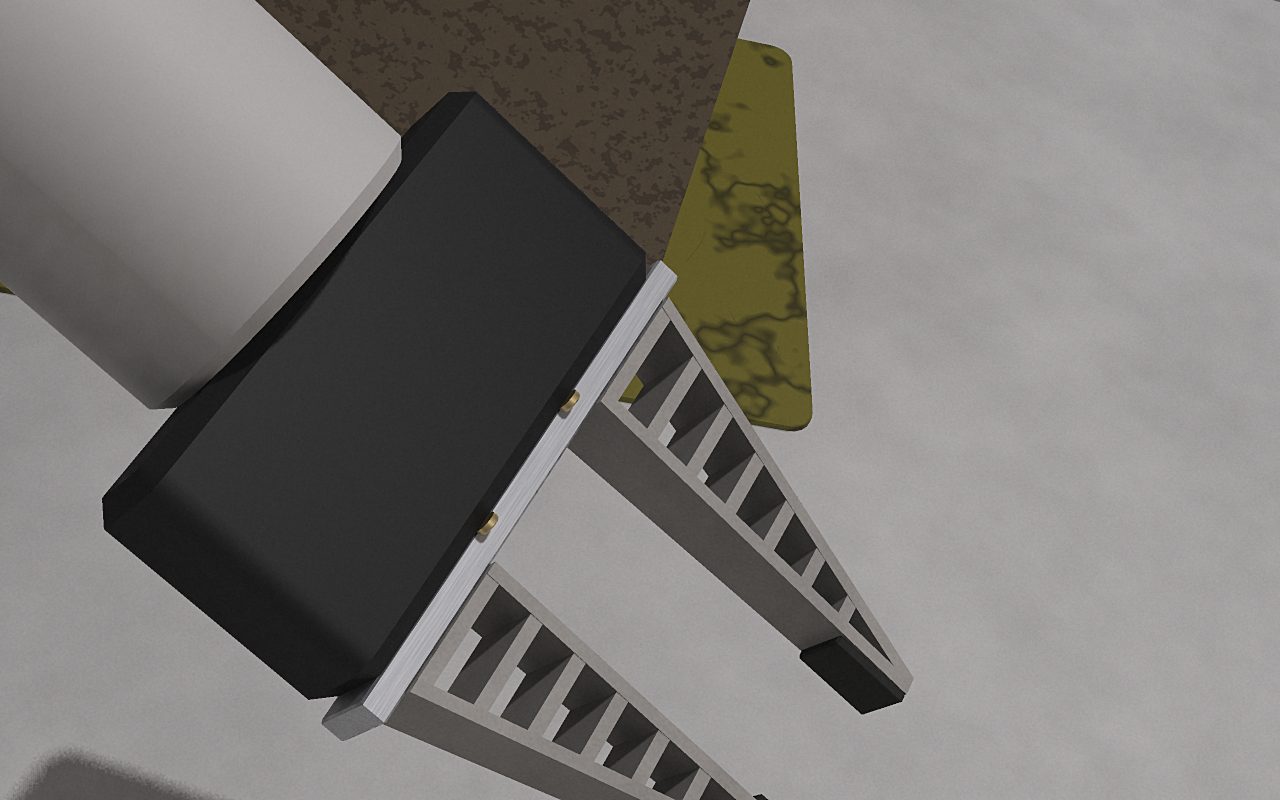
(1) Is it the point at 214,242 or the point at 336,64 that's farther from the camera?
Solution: The point at 336,64, by depth.
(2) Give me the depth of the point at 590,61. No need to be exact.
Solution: Around 0.59 m.
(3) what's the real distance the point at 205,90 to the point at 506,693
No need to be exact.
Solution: 0.27 m or so.
